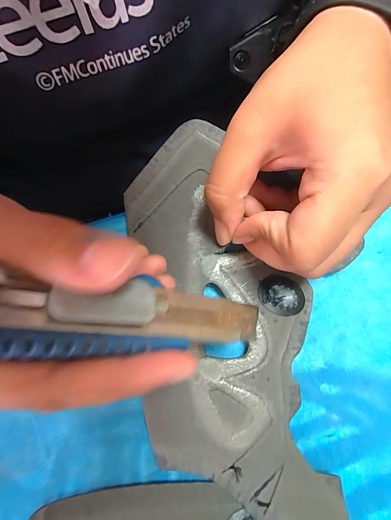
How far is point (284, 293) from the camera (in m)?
0.144
